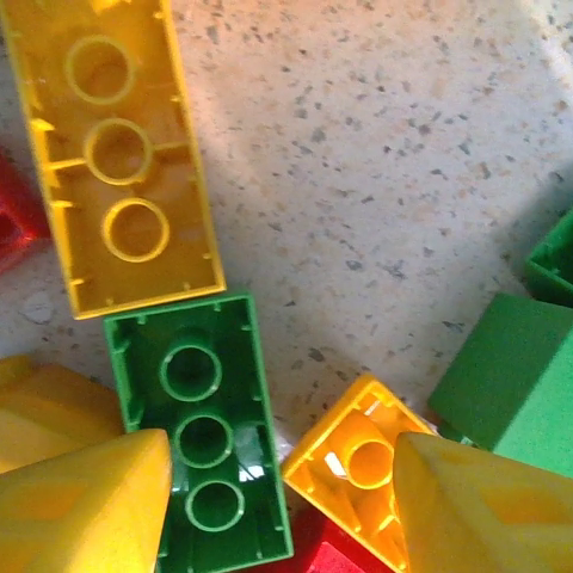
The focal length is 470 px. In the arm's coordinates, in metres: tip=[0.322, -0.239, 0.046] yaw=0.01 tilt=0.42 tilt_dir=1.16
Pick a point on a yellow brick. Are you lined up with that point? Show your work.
Yellow brick: at (20, 414)
Where the gripper would land: (272, 433)
Gap right in the image ≈ -0.050 m
Gap up in the image ≈ 0.009 m
Image right, in the arm's axes = (cos(yaw), sin(yaw)) = (cos(0.01), sin(0.01)) = (1.000, 0.010)
Image up, in the arm's axes = (-sin(yaw), cos(yaw)) = (-0.010, 1.000)
Move = gap right × image right + gap up × image up = -0.050 × (1.000, 0.010) + 0.009 × (-0.010, 1.000) = (-0.050, 0.008) m
New position = tip + move = (0.322, -0.239) + (-0.050, 0.008) = (0.272, -0.231) m
Distance to move = √((-0.050)² + 0.008²) = 0.051 m
Lined up (within 0.02 m)? 0.051 ≥ 0.02, so no
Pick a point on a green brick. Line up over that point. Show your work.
Green brick: at (543, 387)
Where the gripper would land: (272, 433)
Gap right in the image ≈ 0.060 m
Gap up in the image ≈ 0.010 m
Image right, in the arm's axes = (cos(yaw), sin(yaw)) = (cos(0.01), sin(0.01)) = (1.000, 0.010)
Image up, in the arm's axes = (-sin(yaw), cos(yaw)) = (-0.010, 1.000)
Move = gap right × image right + gap up × image up = 0.060 × (1.000, 0.010) + 0.010 × (-0.010, 1.000) = (0.060, 0.011) m
New position = tip + move = (0.322, -0.239) + (0.060, 0.011) = (0.382, -0.228) m
Distance to move = √(0.060² + 0.011²) = 0.061 m
Already lined up (within 0.02 m)? 0.061 ≥ 0.02, so no
